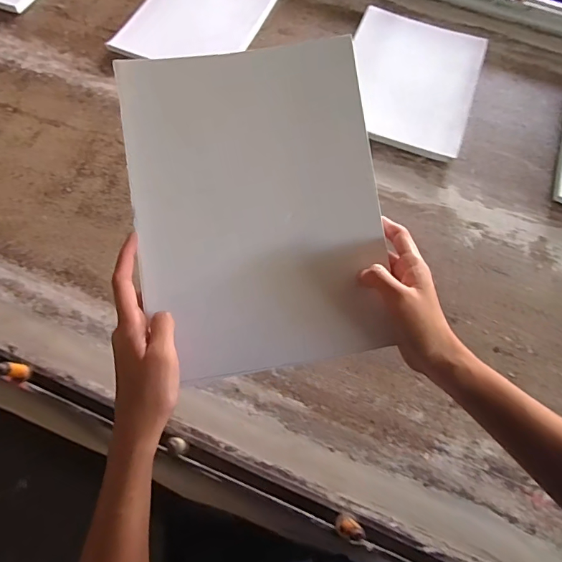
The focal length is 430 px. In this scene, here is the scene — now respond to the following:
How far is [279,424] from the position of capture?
0.498 m

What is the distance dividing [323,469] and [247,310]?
23.0cm

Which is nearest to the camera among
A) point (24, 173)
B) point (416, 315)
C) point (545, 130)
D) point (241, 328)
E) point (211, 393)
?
point (416, 315)

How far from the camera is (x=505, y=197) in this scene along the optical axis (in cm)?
63.2

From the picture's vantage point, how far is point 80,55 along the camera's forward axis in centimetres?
69.4

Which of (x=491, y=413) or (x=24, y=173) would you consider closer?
(x=491, y=413)

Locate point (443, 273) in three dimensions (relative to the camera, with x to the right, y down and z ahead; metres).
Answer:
(0.218, -0.010, 0.578)

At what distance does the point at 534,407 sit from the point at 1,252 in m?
0.612

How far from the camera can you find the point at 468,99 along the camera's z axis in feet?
2.228

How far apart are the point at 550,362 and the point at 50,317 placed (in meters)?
0.623

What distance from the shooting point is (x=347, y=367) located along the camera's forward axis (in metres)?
0.527

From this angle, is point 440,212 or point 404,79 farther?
point 404,79

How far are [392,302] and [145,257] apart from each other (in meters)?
0.200

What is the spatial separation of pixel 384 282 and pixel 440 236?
0.987 feet

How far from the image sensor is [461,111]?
66.6 centimetres

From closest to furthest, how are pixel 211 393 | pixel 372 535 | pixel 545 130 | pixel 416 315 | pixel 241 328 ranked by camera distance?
pixel 416 315 → pixel 241 328 → pixel 372 535 → pixel 211 393 → pixel 545 130

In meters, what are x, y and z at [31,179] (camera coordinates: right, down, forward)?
(-0.351, -0.143, 0.603)

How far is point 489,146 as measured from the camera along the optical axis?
66.3 cm

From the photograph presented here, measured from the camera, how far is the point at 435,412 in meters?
0.510

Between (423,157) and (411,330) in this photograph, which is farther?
(423,157)

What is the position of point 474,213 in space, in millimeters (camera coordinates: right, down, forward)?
(280, -98, 621)

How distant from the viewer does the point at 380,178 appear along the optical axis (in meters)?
0.630

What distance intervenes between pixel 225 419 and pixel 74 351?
0.652ft
